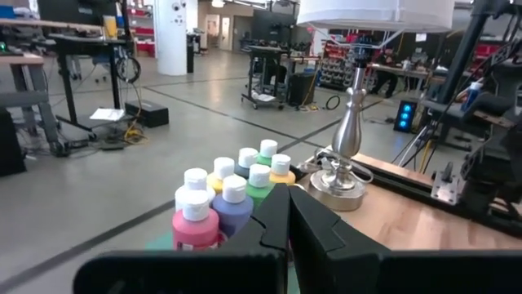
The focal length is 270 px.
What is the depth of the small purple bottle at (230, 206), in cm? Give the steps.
Real size ~ 4.8 cm
Opposite edges: (216, 211), (252, 199)
Size in pixels = sqrt((252 - 216)**2 + (211 - 199)**2) = 38 px
Depth = focal length * real size / size in pixels = 270 * 4.8 / 38 = 34.1 cm
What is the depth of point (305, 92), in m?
4.844
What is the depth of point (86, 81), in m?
4.660
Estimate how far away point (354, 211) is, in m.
0.579
